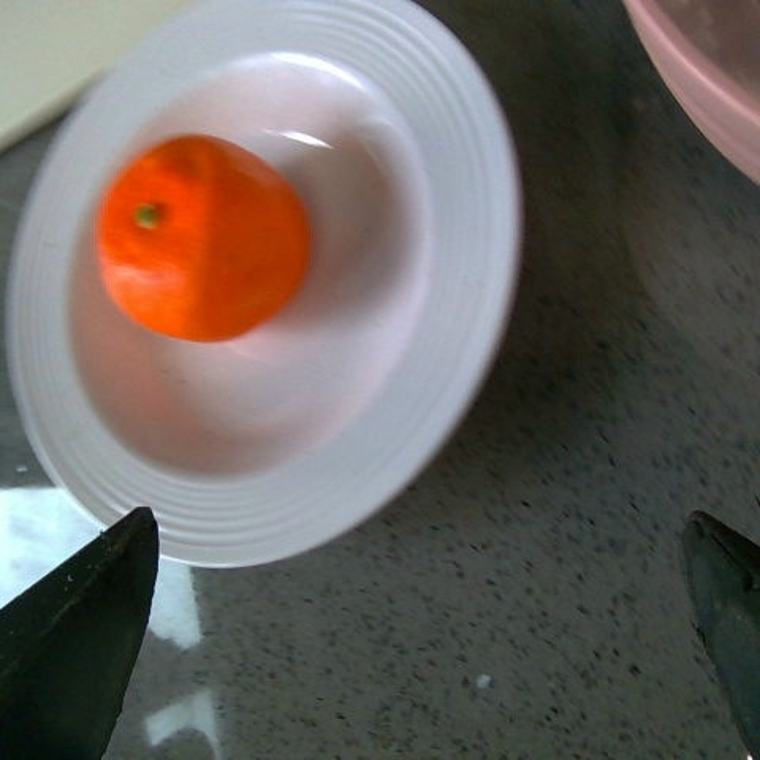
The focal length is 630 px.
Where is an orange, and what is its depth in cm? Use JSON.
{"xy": [203, 230], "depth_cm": 20.0}
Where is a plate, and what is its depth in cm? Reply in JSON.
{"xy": [263, 442], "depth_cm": 23.4}
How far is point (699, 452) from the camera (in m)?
0.185
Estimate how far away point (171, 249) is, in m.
0.203
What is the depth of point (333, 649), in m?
0.225
